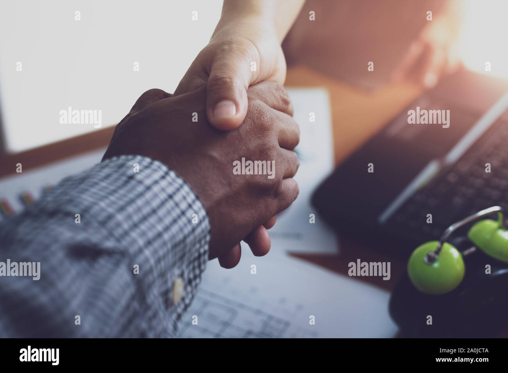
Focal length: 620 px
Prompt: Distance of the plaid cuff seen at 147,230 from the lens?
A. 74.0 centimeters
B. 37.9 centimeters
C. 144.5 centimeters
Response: B

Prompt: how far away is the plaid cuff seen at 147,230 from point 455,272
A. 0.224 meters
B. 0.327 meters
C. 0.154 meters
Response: A

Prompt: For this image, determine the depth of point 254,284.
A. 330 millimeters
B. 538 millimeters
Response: B

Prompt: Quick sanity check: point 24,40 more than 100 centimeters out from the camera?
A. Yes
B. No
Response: B

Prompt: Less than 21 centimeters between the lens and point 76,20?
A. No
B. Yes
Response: A

